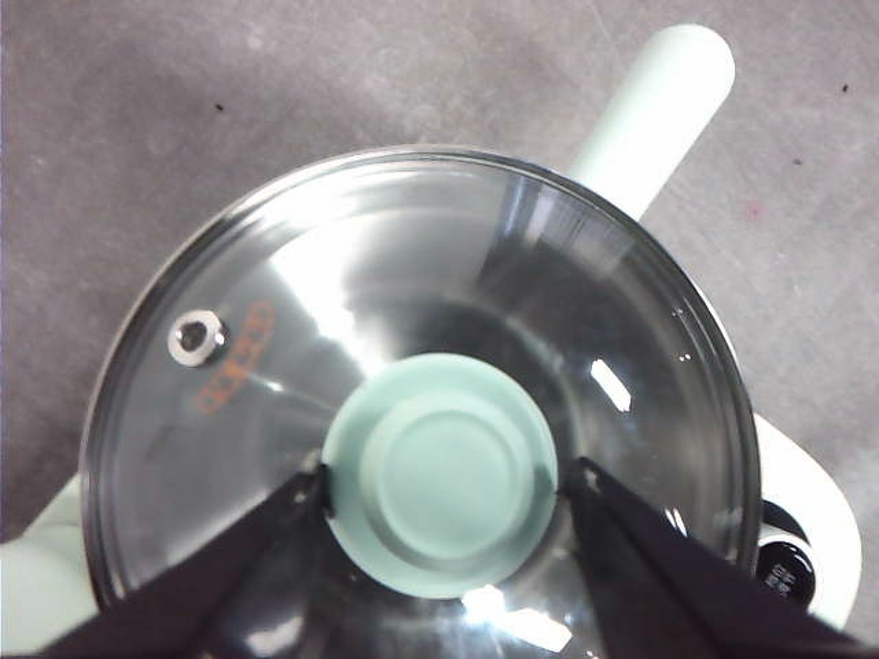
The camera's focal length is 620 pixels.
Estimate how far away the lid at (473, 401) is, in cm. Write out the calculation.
Real span ~ 15.7 cm
Edges: (94, 396), (747, 405)
Apparent span = sqrt((747 - 94)**2 + (405 - 396)**2) = 653 px
Distance from the camera = focal length * real span / apparent span = 620 * 15.7 / 653 = 14.9 cm
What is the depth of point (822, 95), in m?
0.33
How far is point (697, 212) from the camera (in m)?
0.31
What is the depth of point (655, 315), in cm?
16.0
